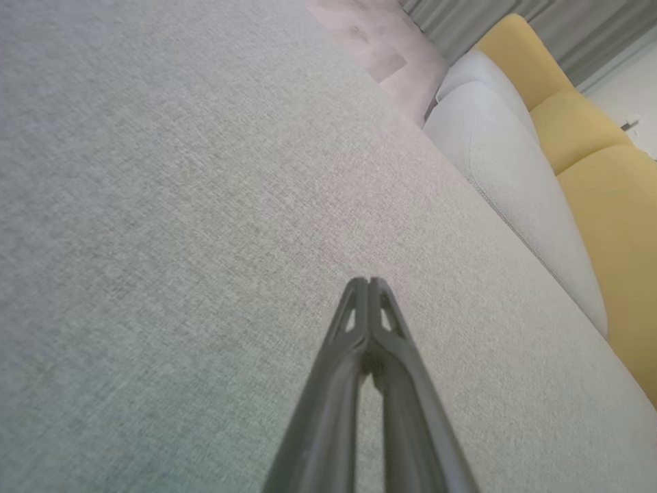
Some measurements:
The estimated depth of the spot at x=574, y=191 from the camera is 126 centimetres.
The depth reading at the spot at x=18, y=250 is 12 centimetres.
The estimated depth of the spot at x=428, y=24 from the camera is 309 centimetres.
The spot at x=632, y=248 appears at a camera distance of 84 centimetres.
